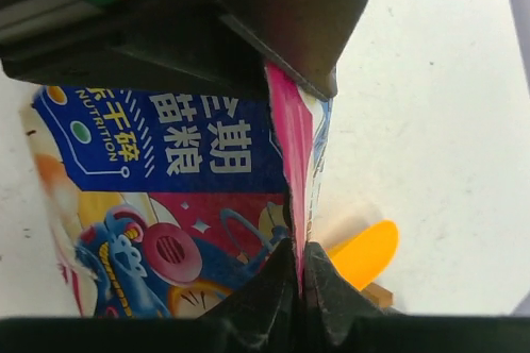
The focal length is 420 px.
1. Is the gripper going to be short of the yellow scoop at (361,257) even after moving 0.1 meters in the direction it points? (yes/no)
Yes.
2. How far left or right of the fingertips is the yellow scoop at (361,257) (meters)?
right by 0.059
